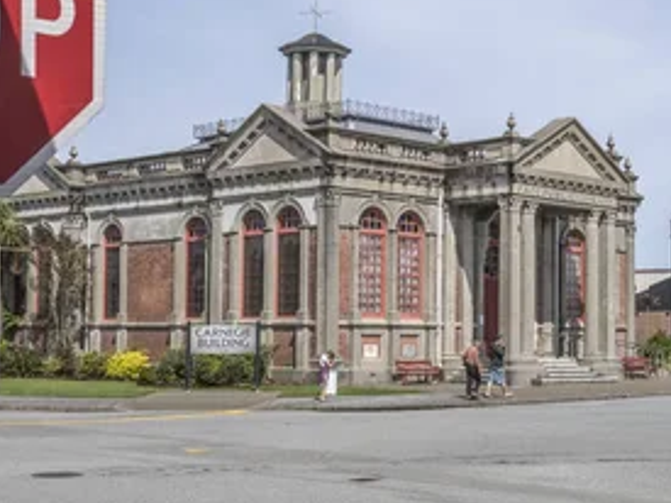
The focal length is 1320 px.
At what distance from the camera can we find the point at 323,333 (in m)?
37.4

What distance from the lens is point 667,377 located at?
46.0 metres

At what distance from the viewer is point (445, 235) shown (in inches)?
1580

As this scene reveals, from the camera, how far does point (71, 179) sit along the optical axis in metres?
46.6

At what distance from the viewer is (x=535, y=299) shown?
4176cm

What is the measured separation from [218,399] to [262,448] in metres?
14.2

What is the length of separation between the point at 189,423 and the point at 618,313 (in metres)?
24.2

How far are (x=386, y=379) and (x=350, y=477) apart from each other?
76.9 ft

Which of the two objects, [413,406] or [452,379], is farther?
[452,379]

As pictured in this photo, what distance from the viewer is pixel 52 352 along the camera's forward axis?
46.9 m

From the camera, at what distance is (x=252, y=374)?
37.9 meters

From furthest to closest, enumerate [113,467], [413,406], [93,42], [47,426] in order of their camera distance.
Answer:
1. [413,406]
2. [47,426]
3. [113,467]
4. [93,42]

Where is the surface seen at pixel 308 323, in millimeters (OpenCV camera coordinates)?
(-749, 2044, 37764)

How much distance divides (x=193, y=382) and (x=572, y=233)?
43.8 feet

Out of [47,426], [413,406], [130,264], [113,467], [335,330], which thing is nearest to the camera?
[113,467]

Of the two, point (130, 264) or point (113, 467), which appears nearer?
point (113, 467)

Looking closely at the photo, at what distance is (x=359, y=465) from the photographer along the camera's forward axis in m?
16.3

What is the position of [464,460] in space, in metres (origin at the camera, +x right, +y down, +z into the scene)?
(1.67, 2.69, 17.02)

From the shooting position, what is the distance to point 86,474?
14860 mm

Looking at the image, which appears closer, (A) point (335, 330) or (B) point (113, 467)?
(B) point (113, 467)

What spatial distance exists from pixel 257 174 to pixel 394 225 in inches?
171

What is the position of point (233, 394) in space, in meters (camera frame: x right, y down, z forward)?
(-2.66, 3.73, 34.91)

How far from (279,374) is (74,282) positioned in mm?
11078
